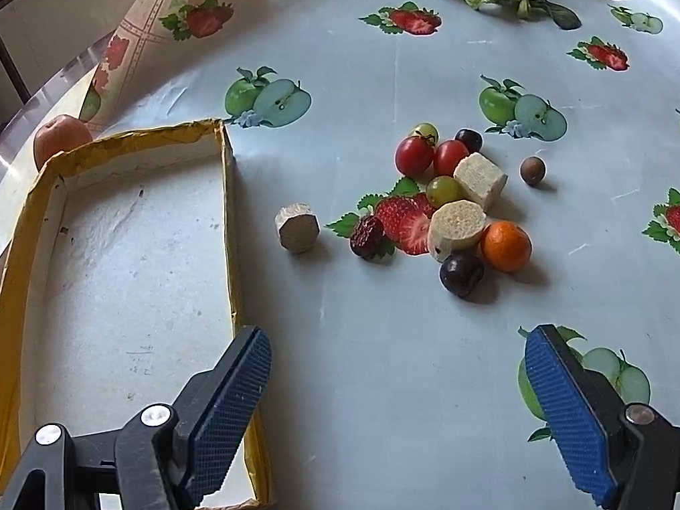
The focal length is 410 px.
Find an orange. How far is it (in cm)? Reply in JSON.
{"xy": [504, 245], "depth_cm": 26.3}
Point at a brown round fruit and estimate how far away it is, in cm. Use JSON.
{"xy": [535, 167], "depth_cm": 32.5}
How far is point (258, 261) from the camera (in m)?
0.281
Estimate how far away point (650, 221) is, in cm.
30.7
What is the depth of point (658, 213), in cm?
31.4
